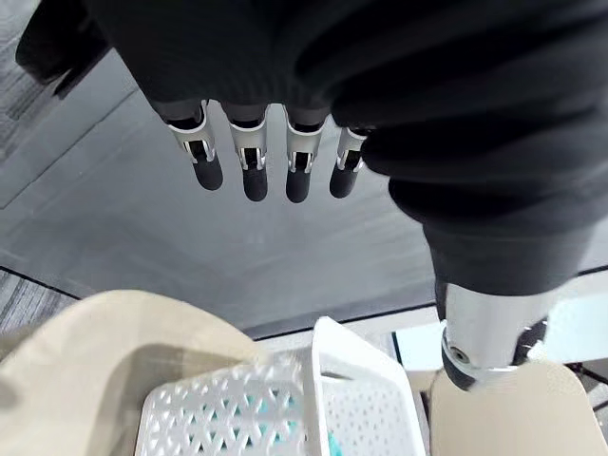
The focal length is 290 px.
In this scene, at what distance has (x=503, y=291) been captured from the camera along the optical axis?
0.267ft

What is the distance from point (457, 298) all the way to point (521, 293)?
0.02 metres

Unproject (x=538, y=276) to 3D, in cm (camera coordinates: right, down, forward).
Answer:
(5.8, 1.0, 7.3)

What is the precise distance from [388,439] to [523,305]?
0.28 metres

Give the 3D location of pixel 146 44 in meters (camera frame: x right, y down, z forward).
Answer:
(-0.037, -0.044, 0.065)

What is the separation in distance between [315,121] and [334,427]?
316mm

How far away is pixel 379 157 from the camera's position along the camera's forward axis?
0.07 metres

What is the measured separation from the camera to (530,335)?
4.04 inches

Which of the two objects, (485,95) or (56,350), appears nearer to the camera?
(485,95)

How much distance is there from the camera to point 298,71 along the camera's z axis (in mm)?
63

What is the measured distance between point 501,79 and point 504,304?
2.69 inches

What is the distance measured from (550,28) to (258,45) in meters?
0.05

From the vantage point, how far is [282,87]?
0.229ft

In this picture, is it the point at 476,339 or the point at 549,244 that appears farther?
the point at 476,339

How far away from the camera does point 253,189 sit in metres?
0.16

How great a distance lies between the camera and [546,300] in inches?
3.21

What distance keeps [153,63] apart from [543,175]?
0.09 meters

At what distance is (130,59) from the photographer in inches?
2.77

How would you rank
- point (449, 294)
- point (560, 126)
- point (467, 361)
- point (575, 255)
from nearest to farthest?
point (560, 126) → point (575, 255) → point (449, 294) → point (467, 361)

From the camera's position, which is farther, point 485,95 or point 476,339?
point 476,339

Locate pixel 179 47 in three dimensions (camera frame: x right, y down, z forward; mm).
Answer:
(-29, -42, 64)

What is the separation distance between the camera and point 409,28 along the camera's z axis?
0.148 feet

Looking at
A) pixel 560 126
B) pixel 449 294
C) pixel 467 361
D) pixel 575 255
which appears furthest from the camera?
pixel 467 361
